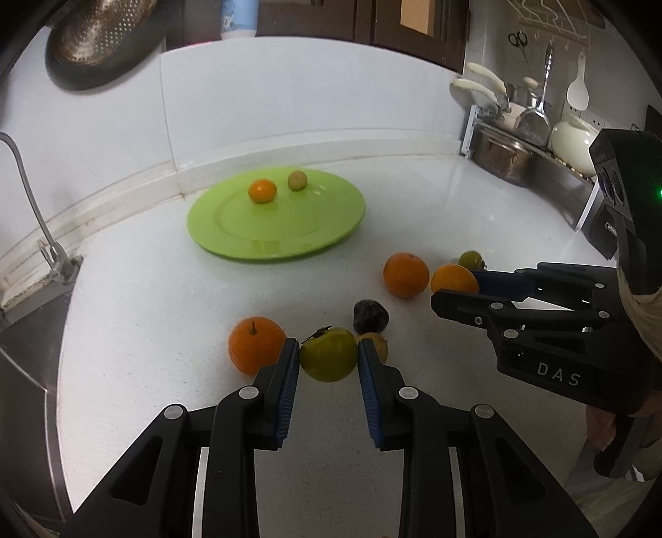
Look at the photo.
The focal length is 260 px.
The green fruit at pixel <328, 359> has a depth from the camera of 109 millimetres.
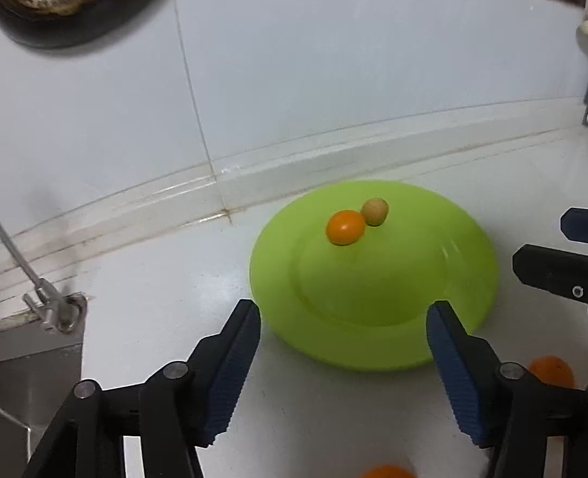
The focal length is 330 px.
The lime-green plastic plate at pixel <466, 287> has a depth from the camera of 247 millimetres.
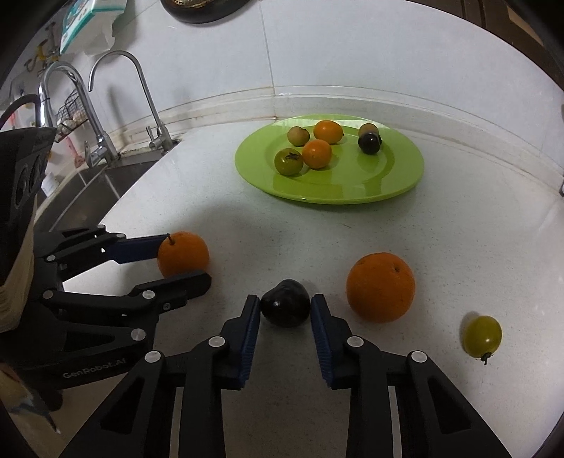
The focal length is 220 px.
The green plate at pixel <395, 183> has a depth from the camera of 173 millimetres.
